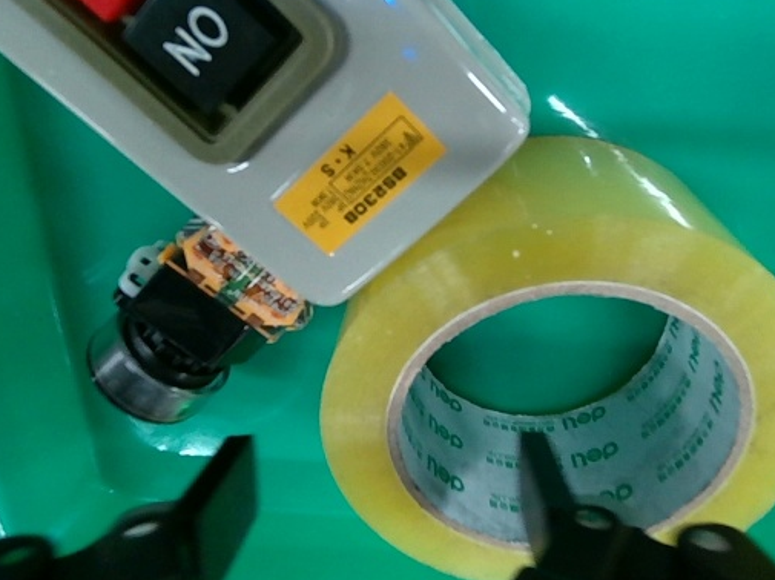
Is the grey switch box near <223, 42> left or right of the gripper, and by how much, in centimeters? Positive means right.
-2.0
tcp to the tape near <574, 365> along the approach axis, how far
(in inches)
0.8
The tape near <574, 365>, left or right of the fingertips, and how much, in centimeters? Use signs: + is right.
+5.6
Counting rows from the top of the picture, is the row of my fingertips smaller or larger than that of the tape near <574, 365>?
larger
